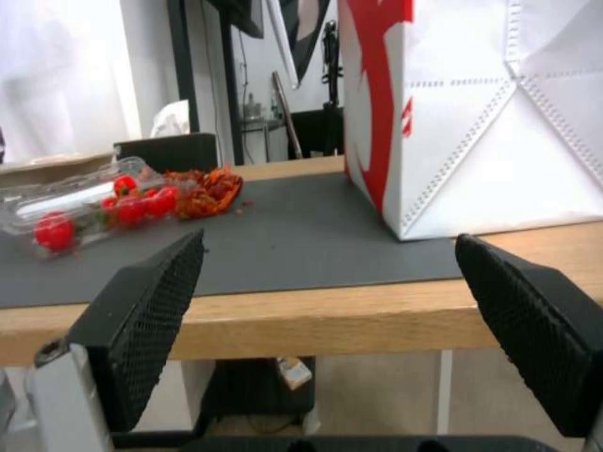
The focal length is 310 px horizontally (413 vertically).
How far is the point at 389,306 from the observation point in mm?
182

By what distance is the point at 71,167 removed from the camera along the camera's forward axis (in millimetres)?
527

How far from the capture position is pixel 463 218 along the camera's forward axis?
25.6 cm

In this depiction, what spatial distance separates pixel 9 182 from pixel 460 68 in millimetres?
649

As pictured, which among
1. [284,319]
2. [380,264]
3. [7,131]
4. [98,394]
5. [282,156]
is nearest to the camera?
[98,394]

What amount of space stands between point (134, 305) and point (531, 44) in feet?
0.992

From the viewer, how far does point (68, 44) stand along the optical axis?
82.3 centimetres

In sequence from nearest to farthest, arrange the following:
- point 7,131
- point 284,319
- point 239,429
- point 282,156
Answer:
point 284,319
point 7,131
point 239,429
point 282,156

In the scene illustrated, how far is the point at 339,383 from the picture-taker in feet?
4.293

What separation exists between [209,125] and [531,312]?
120.1 cm

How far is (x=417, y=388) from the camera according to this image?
1249 mm

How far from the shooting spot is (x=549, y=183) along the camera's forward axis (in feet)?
0.827

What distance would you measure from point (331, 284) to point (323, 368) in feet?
4.150

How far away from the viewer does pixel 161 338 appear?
88 mm

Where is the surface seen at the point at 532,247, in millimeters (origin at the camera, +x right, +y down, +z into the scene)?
(177, 13, 231)

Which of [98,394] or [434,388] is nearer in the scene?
[98,394]

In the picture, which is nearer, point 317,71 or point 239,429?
point 239,429

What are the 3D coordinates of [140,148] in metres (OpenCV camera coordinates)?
(-0.408, -0.145, 0.753)

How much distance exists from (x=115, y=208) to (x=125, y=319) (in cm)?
35.0

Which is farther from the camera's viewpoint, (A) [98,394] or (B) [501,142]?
(B) [501,142]

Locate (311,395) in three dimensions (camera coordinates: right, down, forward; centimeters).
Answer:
(3.4, 49.3, 116.7)

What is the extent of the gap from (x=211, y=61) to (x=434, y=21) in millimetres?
1144

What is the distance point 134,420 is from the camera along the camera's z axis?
7.5cm
